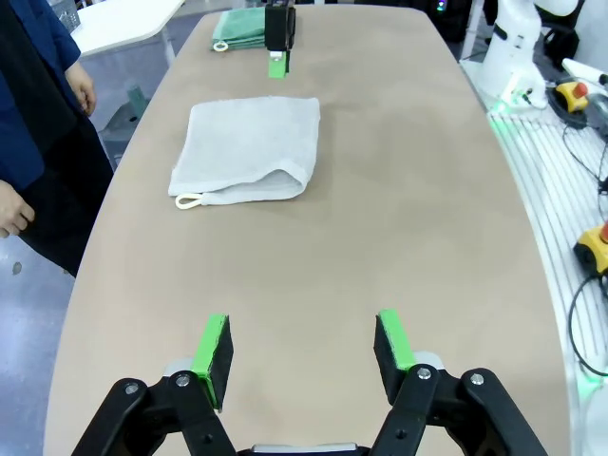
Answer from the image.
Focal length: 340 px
depth order the surface at x=162, y=344 vs the surface at x=375, y=412 - farther: The surface at x=162, y=344
the surface at x=194, y=137 range from camera: 19.7 inches
farther from camera (the surface at x=283, y=116 vs the surface at x=147, y=77): The surface at x=147, y=77
nearer item, the surface at x=398, y=271 vs the surface at x=321, y=24: The surface at x=398, y=271
estimated 3D distance, the surface at x=147, y=77 to the surface at x=321, y=24: 81.2 inches
